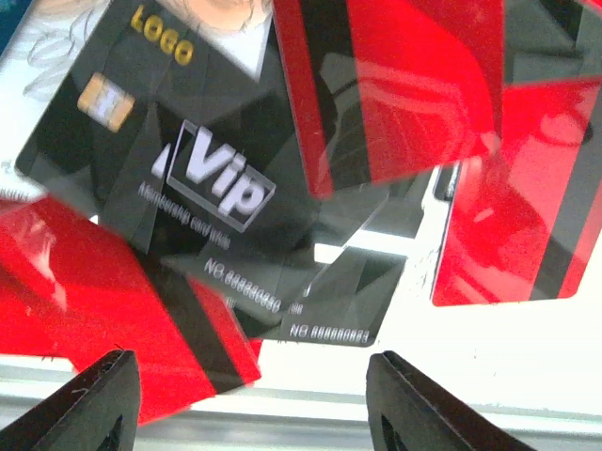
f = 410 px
From the tips of the fingers, how far is it to the black VIP card at (161, 147)?
(A) 6.0cm
(B) 4.2cm
(C) 2.9cm
(D) 2.0cm
-> (A)
